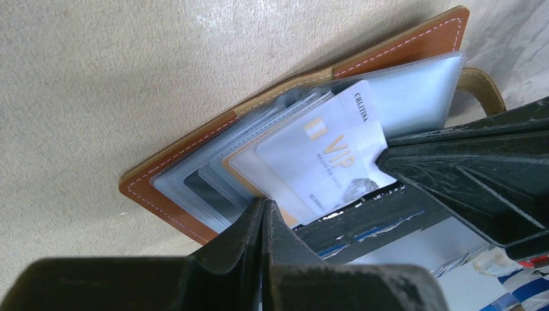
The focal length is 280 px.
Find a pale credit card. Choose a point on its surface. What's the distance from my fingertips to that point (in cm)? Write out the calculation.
Where the fingertips would meet: pixel (263, 203), depth ≈ 14.8 cm
Pale credit card: pixel (323, 150), depth ≈ 13.5 cm
Ahead = object depth − fingertip depth = 13.5 − 14.8 = -1.3 cm
Right of the fingertips ≈ 2.9 cm
Down from the fingertips ≈ -2.8 cm
Straight-line distance = √(ahead² + right² + down²) = √((-1.3)² + 2.9² + (-2.8)²) = 4.2 cm
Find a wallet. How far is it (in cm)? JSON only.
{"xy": [431, 39], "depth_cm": 11.3}
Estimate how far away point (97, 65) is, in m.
0.084
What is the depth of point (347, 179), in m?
0.157
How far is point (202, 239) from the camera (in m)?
0.157
